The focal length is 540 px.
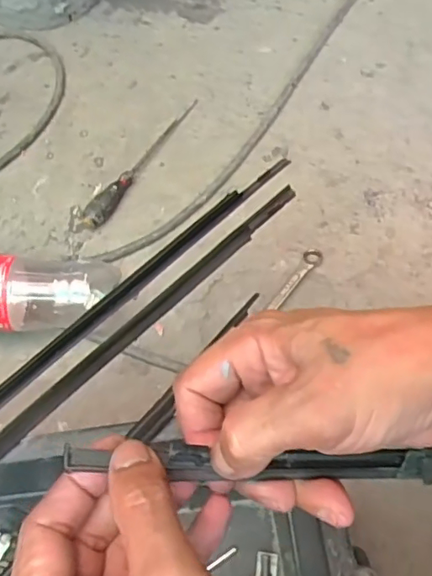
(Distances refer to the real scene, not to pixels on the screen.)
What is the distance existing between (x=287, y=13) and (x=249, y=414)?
0.98 meters

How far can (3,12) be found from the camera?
0.97 m

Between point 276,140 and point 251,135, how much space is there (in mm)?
41

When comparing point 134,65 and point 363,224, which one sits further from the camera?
point 134,65

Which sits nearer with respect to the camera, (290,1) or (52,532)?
(52,532)

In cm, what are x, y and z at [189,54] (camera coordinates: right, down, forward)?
(-4.7, -41.9, 96.4)

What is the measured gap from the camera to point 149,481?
20.1 centimetres

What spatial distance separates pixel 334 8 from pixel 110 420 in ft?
2.82

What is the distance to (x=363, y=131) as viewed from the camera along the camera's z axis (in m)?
0.87

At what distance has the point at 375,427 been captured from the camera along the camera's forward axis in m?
0.20

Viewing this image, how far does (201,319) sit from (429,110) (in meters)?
0.54

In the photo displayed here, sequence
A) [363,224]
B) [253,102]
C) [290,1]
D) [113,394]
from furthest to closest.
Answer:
1. [290,1]
2. [253,102]
3. [363,224]
4. [113,394]

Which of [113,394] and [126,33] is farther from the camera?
[126,33]

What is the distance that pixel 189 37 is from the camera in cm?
98.5

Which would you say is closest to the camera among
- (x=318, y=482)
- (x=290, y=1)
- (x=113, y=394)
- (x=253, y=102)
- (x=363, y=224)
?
(x=318, y=482)

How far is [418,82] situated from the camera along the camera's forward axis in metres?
0.93

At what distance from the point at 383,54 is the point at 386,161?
0.819 ft

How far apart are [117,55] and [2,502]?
2.524ft

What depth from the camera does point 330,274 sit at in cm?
74.7

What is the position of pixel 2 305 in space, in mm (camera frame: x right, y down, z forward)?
(-251, 21, 641)

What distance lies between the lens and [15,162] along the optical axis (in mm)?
862

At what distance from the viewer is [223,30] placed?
994 millimetres

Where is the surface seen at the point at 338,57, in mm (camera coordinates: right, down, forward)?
(216, -406, 946)
